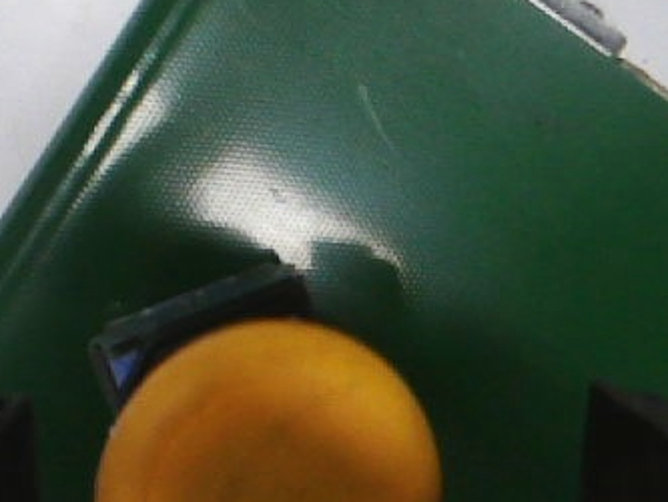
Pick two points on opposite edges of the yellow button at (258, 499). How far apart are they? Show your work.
Actual size ≈ 4.2 cm
Edge pixels: (95, 499), (440, 499)
Apparent size = 440 - 95 = 345 px
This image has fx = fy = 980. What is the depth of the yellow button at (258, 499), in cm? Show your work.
Depth = focal length · actual size / apparent size = 980 · 4.2 / 345 = 11.9 cm
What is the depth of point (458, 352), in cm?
18.6
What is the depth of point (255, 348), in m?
0.120
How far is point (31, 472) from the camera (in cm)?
11.5
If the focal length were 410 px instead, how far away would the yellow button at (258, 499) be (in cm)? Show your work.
Depth = focal length · actual size / apparent size = 410 · 4.2 / 345 = 5.0 cm
